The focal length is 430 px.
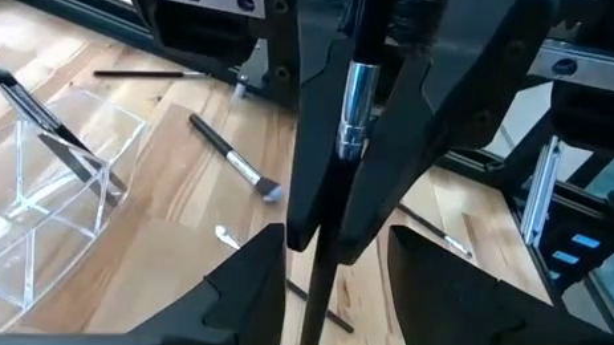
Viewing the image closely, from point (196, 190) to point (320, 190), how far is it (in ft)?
1.085

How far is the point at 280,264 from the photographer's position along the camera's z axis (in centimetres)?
8.5

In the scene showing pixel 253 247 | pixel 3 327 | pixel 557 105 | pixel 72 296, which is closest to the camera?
pixel 253 247

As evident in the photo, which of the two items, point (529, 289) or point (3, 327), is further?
point (529, 289)

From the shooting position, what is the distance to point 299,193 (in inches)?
3.57

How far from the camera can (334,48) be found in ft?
0.358

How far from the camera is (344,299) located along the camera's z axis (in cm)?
37.8

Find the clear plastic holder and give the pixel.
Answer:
(11, 222)

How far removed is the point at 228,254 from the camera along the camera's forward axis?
0.365 metres

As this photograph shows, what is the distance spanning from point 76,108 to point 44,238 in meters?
0.163

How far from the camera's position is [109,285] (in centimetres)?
30.2

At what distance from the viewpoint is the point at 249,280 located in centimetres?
7.3

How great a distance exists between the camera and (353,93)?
0.093 meters

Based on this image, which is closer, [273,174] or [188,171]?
[188,171]

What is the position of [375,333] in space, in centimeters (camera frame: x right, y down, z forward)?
(5.8, 13.6, 36.3)

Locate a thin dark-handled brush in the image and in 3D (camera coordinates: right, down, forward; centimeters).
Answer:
(352, 116), at (1.0, -1.2, 9.5)

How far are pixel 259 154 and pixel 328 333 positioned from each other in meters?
0.217

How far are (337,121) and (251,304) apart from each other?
0.048 m

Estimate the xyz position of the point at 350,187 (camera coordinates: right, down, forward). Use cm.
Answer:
(1.0, 0.3, 9.5)
